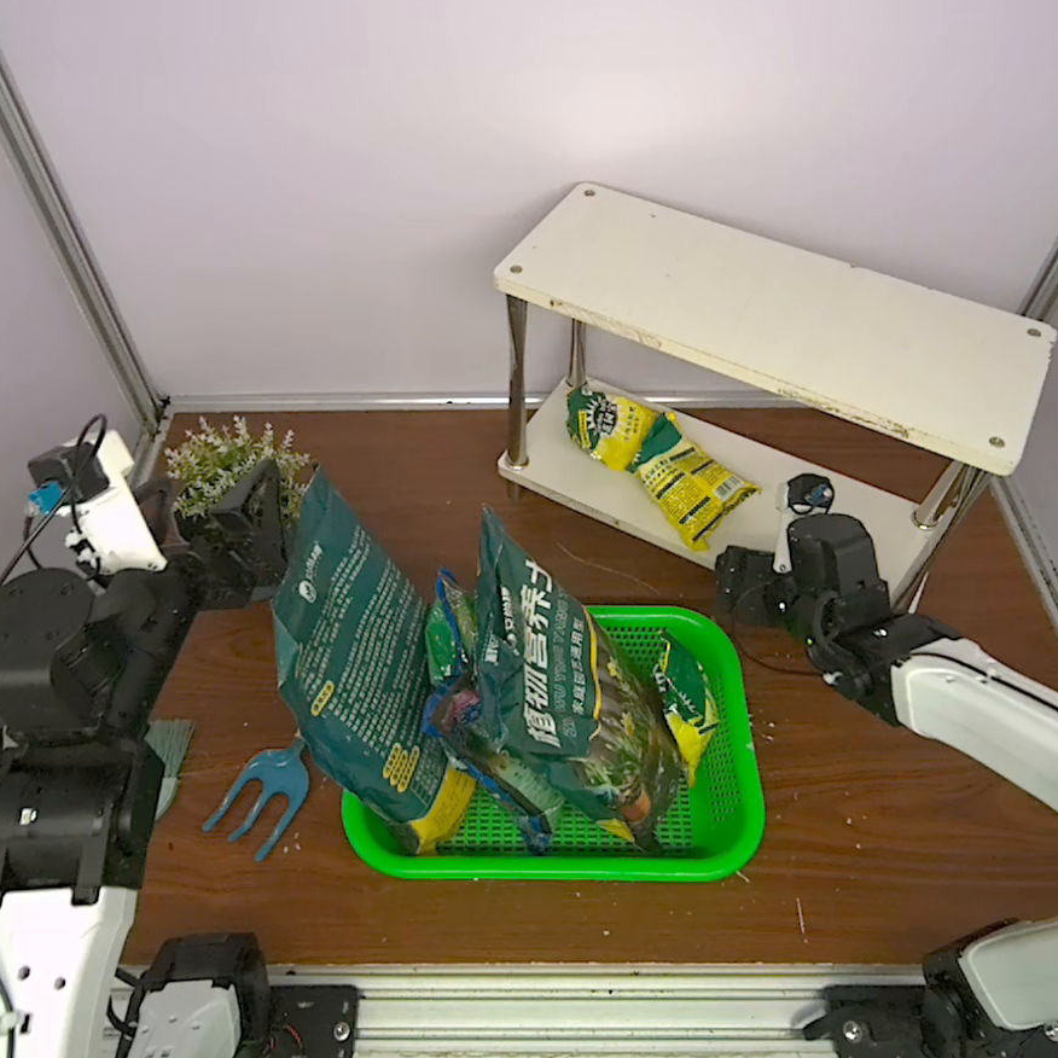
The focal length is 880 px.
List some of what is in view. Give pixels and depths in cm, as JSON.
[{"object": "green yellow large fertilizer bag", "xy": [556, 684], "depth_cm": 72.6}, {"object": "dark green soil bag", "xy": [358, 675], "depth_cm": 72.6}, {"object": "colourful flower fertilizer bag", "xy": [453, 643], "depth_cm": 78.2}, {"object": "green plastic basket", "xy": [486, 837], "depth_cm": 85.3}, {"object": "left yellow green fertilizer packet", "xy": [626, 434], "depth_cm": 106.8}, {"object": "teal garden fork yellow handle", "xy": [263, 768], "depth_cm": 88.8}]
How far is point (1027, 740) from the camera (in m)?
0.522
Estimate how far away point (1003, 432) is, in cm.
72.5
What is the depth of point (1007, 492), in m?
1.191
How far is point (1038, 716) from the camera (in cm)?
52.9
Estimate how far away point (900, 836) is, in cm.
85.9
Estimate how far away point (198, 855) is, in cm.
85.3
